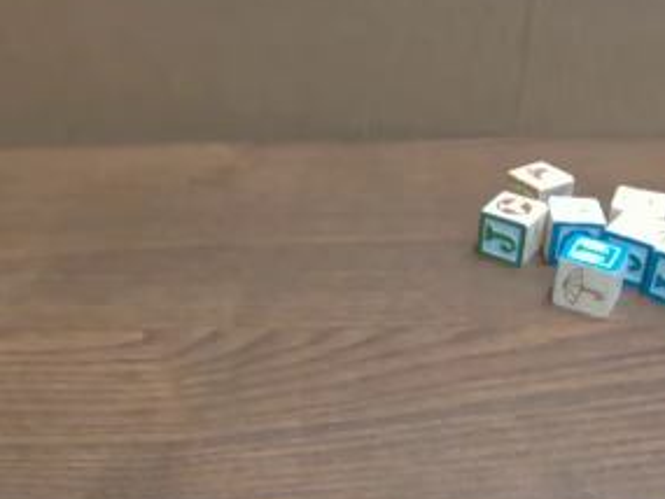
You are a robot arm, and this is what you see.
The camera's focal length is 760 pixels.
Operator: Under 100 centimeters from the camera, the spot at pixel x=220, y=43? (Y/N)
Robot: Y.
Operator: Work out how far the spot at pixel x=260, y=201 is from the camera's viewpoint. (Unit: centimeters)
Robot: 52.1 centimeters.
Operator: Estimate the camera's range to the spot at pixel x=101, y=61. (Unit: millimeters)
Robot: 594 millimeters.
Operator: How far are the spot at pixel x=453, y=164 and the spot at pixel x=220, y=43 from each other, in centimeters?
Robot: 20.3 centimeters.
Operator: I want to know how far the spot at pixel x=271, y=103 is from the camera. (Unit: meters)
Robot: 0.611 meters.
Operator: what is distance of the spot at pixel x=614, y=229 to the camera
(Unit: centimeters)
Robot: 42.4 centimeters.
